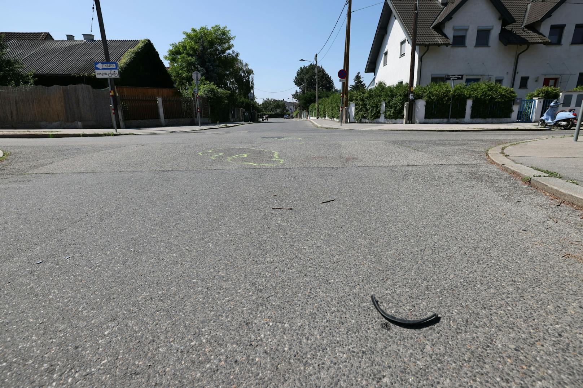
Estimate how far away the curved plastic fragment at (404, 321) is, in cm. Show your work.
Opposite edges: (371, 300), (439, 321)
Physical size ≈ 38.6 cm
Apparent size = sqrt((439 - 371)^2 + (321 - 300)^2) = 71 px
Focal length ≈ 310 px
Distance = focal length * physical size / apparent size = 310 * 38.6 / 71 = 168.5 cm
